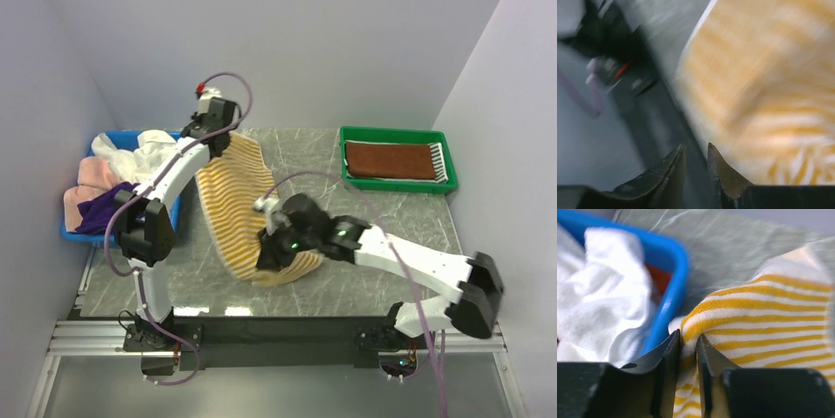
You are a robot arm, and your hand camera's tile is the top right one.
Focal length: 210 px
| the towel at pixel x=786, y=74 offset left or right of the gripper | 11.7 cm to the right |
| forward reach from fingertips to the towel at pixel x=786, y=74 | 15.5 cm |
